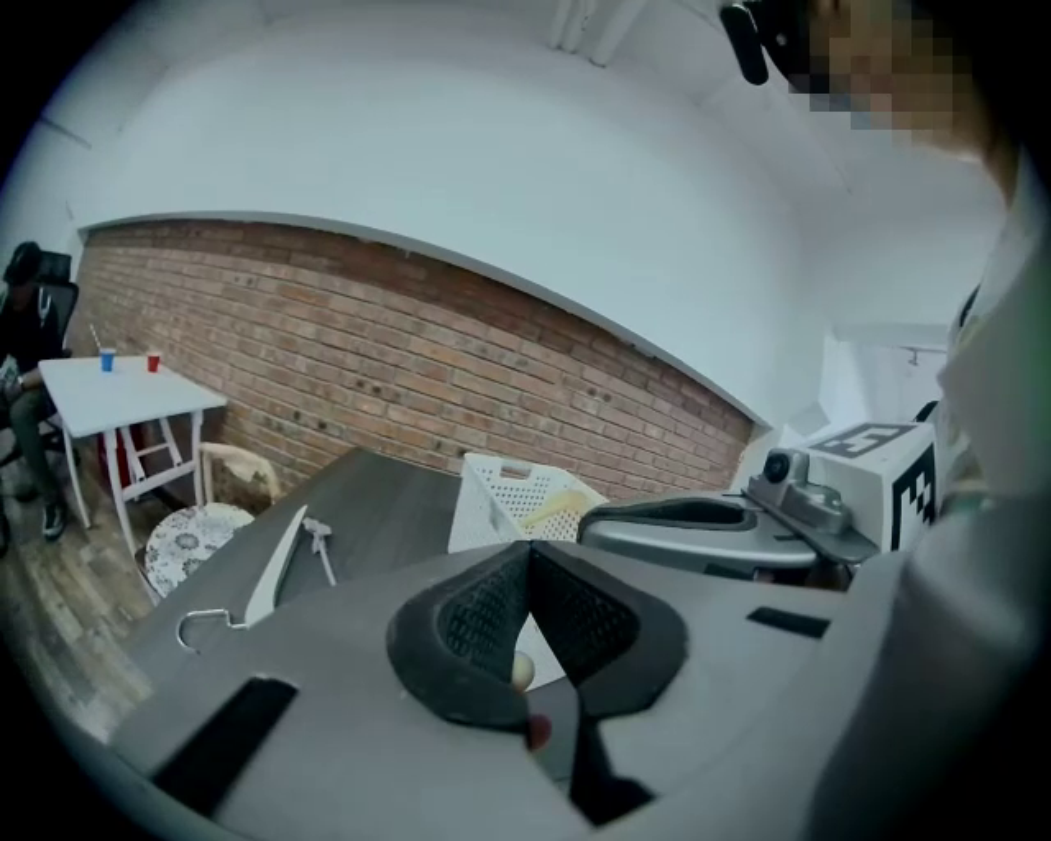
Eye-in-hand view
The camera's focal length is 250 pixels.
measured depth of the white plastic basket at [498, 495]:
20 inches.
